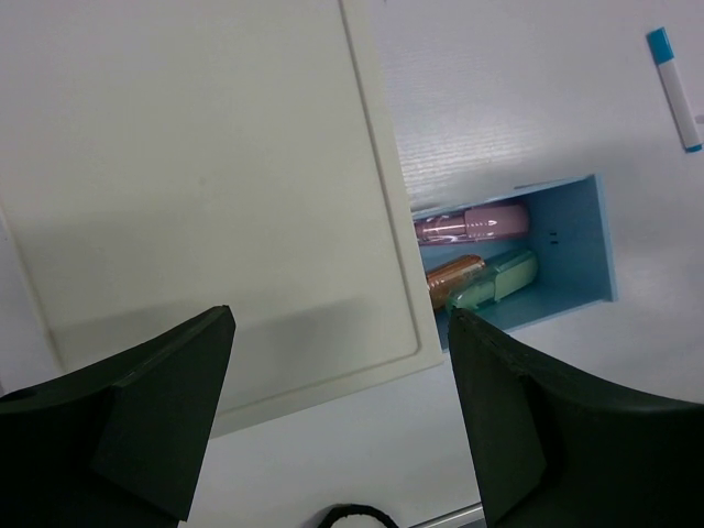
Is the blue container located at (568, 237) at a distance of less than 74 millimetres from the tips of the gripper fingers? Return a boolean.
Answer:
False
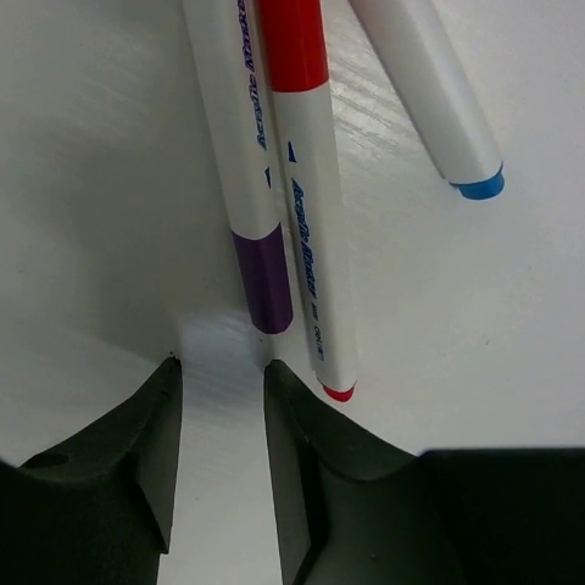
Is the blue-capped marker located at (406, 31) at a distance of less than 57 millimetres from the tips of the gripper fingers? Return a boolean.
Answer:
False
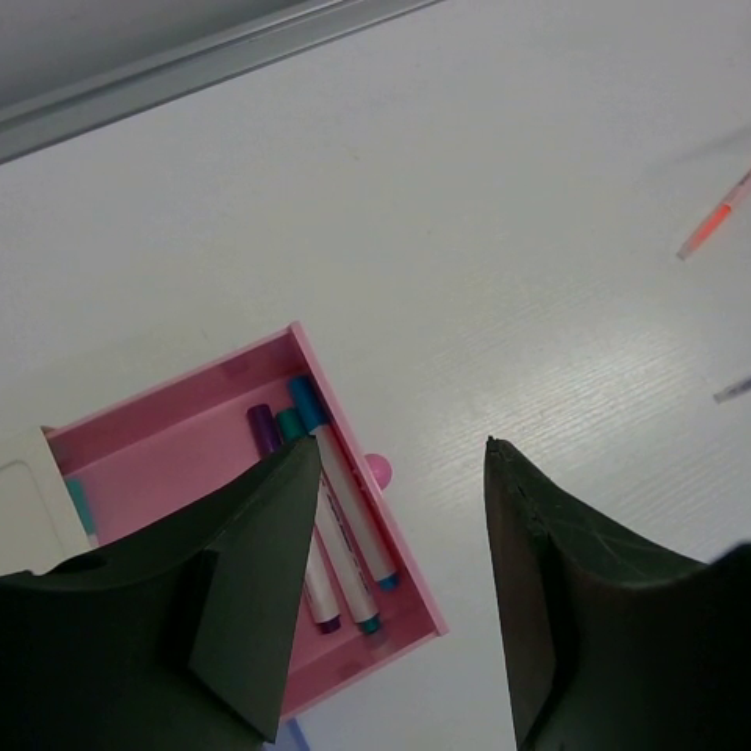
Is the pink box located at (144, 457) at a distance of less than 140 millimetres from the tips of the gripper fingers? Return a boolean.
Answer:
False
